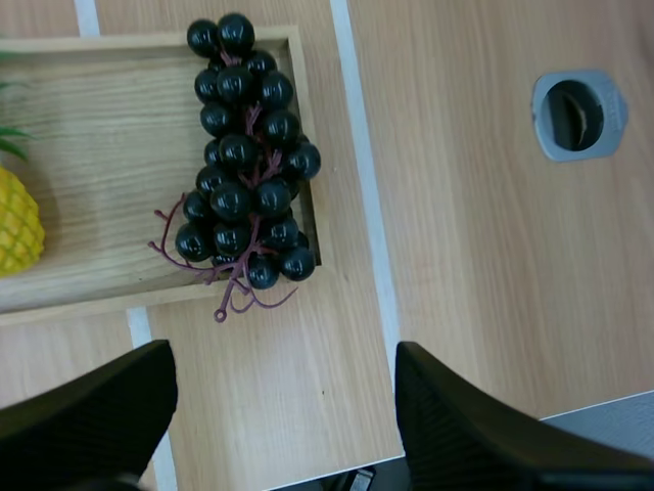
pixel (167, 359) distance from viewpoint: 11.4 centimeters
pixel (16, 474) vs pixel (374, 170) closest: pixel (16, 474)
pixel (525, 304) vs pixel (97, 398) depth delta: 22.0 centimeters
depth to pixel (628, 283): 31.5 centimeters
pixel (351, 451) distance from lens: 27.8 centimeters
